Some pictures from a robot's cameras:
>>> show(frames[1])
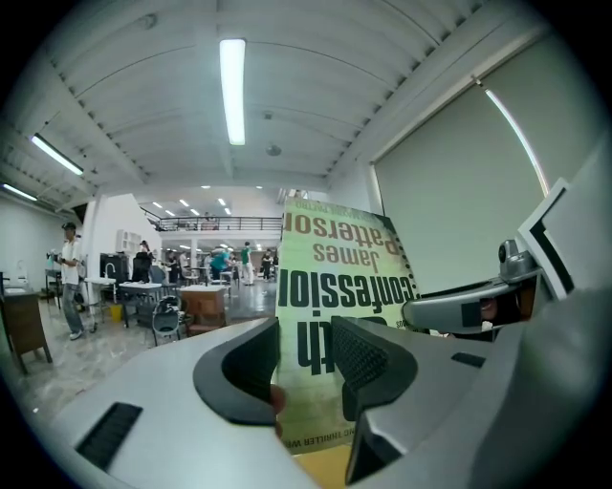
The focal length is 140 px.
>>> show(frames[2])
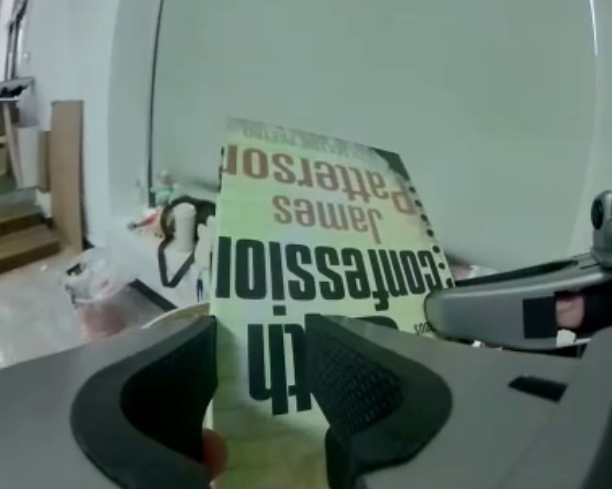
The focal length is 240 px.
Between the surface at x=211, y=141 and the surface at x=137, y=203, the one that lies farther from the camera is the surface at x=137, y=203.
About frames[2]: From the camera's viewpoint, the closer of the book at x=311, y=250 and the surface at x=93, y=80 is the book at x=311, y=250.
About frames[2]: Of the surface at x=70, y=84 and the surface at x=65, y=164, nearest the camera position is the surface at x=70, y=84.
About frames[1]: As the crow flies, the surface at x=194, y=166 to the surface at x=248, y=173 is 100 centimetres.
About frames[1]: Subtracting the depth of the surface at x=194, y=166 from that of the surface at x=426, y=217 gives -77 centimetres.
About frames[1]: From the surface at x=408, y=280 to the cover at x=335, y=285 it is 9 centimetres.
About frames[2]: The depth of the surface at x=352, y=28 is 58 centimetres.
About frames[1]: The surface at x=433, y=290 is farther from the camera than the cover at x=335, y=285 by 101 centimetres.
